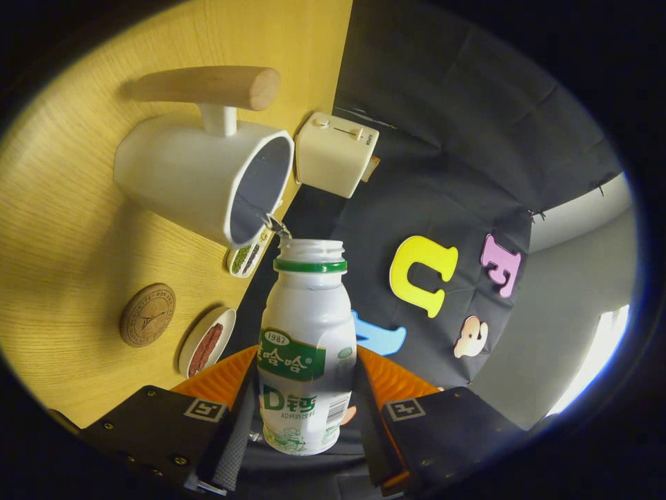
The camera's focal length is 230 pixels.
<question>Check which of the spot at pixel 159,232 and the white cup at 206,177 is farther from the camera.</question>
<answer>The spot at pixel 159,232.</answer>
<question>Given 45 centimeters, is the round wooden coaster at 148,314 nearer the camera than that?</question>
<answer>Yes.</answer>
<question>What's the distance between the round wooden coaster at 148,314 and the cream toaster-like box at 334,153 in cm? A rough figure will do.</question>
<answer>Approximately 43 centimeters.</answer>
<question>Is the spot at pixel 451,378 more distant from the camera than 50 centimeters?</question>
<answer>Yes.</answer>
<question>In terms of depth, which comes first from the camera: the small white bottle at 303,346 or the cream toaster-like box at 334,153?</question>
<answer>The small white bottle.</answer>
